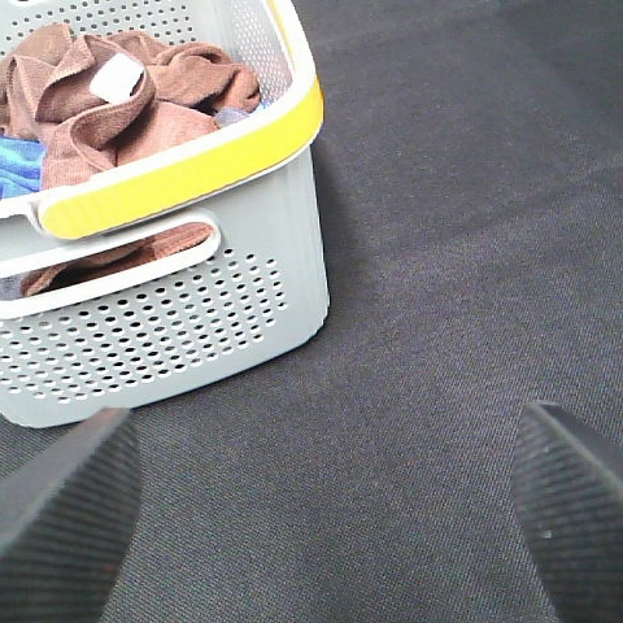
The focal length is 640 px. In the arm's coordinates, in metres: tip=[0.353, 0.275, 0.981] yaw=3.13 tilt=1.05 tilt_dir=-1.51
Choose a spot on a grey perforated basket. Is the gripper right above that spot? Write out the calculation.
Grey perforated basket: at (158, 323)
Going straight down, the gripper lands: below the image
Offset right in the image ≈ -0.113 m
Offset up in the image ≈ 0.162 m
Image right, in the arm's axes = (cos(yaw), sin(yaw)) = (cos(3.13), sin(3.13)) = (-1.000, 0.012)
Image up, in the arm's axes = (-sin(yaw), cos(yaw)) = (-0.012, -1.000)
Move = offset right · image right + offset up · image up = -0.113 · (-1.000, 0.012) + 0.162 · (-0.012, -1.000) = (0.111, -0.163) m
Target = tip + move = (0.353, 0.275) + (0.111, -0.163) = (0.464, 0.112) m
Length of the move = √(0.111² + (-0.163)²) = 0.197 m
Lined up (within 0.02 m)? 0.197 ≥ 0.02, so no
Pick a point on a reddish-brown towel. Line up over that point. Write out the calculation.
Reddish-brown towel: at (105, 97)
Going straight down, the gripper lands: below the image
Offset right in the image ≈ -0.168 m
Offset up in the image ≈ 0.334 m
Image right, in the arm's axes = (cos(yaw), sin(yaw)) = (cos(3.13), sin(3.13)) = (-1.000, 0.012)
Image up, in the arm's axes = (-sin(yaw), cos(yaw)) = (-0.012, -1.000)
Move = offset right · image right + offset up · image up = -0.168 · (-1.000, 0.012) + 0.334 · (-0.012, -1.000) = (0.164, -0.336) m
Target = tip + move = (0.353, 0.275) + (0.164, -0.336) = (0.517, -0.061) m
Length of the move = √(0.164² + (-0.336)²) = 0.374 m
Lined up before the move (within 0.02 m)? 0.374 ≥ 0.02, so no
